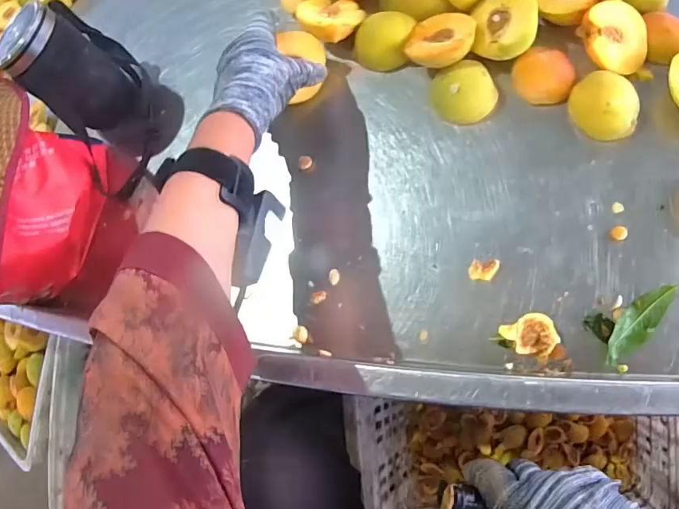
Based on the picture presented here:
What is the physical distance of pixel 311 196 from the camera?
0.410m

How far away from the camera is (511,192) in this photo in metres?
0.359

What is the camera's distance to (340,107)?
0.421 meters

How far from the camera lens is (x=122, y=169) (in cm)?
50.1

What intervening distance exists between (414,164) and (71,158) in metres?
0.350

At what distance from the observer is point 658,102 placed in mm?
328

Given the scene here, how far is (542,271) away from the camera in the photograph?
1.108 ft

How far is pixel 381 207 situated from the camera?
38.8 cm

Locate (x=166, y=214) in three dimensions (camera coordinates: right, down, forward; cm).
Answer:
(-10.6, -2.4, 28.5)

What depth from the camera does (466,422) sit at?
1.985ft

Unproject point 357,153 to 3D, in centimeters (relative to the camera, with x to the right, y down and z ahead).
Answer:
(1.4, -8.3, 40.5)

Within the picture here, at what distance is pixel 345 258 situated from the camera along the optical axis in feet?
1.281

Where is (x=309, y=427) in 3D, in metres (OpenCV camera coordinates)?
(-0.030, 0.146, 0.403)
